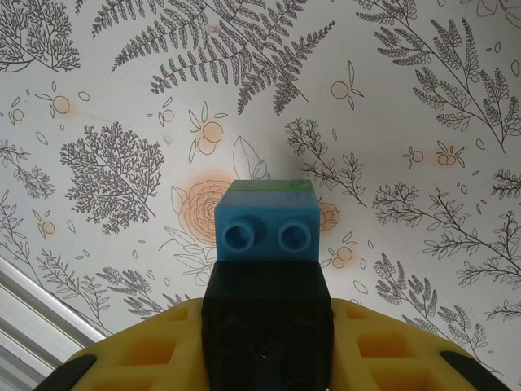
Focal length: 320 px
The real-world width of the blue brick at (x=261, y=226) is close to 0.030 m.
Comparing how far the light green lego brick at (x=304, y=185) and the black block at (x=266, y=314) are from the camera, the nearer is the black block.
